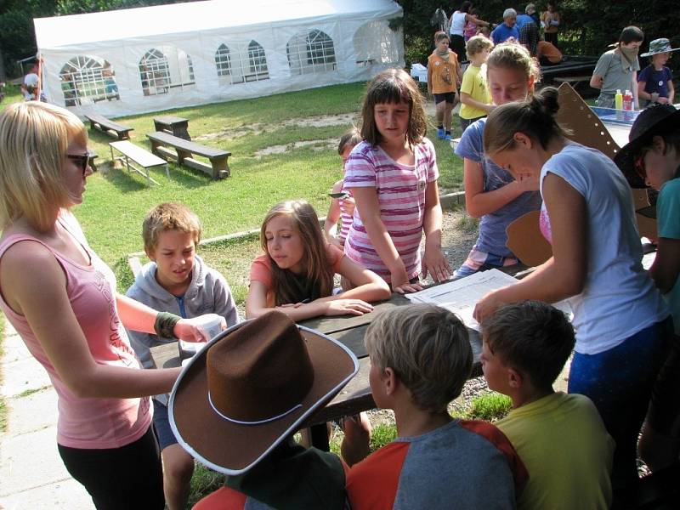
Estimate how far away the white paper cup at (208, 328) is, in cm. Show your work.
Endpoints: (197, 316), (214, 338)
Real size ≈ 9.5 cm
Size in pixels = sqrt((214 - 197)^2 + (338 - 316)^2) = 28 px
Focal length ≈ 630 px
Depth = focal length * real size / size in pixels = 630 * 9.5 / 28 = 213.8 cm
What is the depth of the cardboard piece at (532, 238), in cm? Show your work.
Endpoints: (520, 217), (536, 266)
Real size ≈ 20.0 cm
Size in pixels = sqrt((536 - 520)^2 + (266 - 217)^2) = 52 px
Depth = focal length * real size / size in pixels = 630 * 20.0 / 52 = 242.3 cm
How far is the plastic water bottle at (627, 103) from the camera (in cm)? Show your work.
Endpoints: (626, 90), (625, 114)
Real size ≈ 26.6 cm
Size in pixels = sqrt((626 - 625)^2 + (114 - 90)^2) = 24 px
Depth = focal length * real size / size in pixels = 630 * 26.6 / 24 = 698.2 cm
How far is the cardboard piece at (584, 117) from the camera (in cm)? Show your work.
Endpoints: (558, 87), (615, 154)
Real size ≈ 40.4 cm
Size in pixels = sqrt((615 - 558)^2 + (154 - 87)^2) = 88 px
Depth = focal length * real size / size in pixels = 630 * 40.4 / 88 = 289.2 cm
